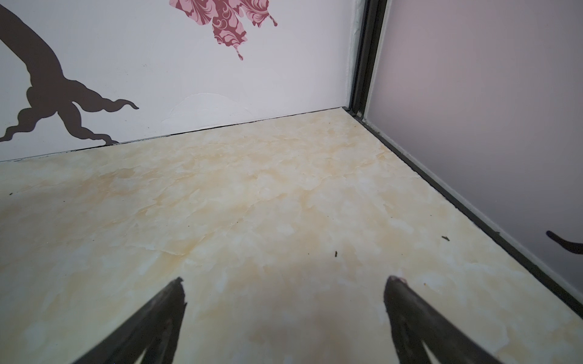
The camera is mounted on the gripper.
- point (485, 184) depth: 26.8 cm
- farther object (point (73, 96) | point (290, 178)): Point (73, 96)
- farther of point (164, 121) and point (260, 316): Point (164, 121)
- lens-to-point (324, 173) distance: 30.1 cm
